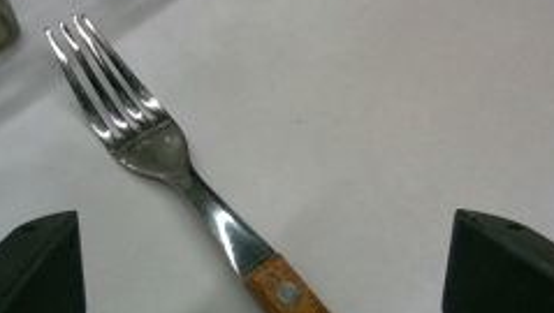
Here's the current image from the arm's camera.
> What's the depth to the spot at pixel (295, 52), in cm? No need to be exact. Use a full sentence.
Along the camera's viewing axis, the spot at pixel (295, 52) is 20 centimeters out.
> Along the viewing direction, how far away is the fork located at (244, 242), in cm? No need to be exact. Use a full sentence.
Seen from the camera, the fork located at (244, 242) lies at a depth of 14 centimeters.
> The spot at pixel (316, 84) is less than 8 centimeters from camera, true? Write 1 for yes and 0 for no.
0
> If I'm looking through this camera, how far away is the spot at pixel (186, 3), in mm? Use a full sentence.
In camera coordinates, the spot at pixel (186, 3) has a depth of 203 millimeters.
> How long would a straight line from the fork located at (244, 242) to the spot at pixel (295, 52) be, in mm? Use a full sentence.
The direct distance between the fork located at (244, 242) and the spot at pixel (295, 52) works out to 85 millimeters.
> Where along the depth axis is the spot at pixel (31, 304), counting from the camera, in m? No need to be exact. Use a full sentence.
Measured from the camera, the spot at pixel (31, 304) is 0.07 meters away.
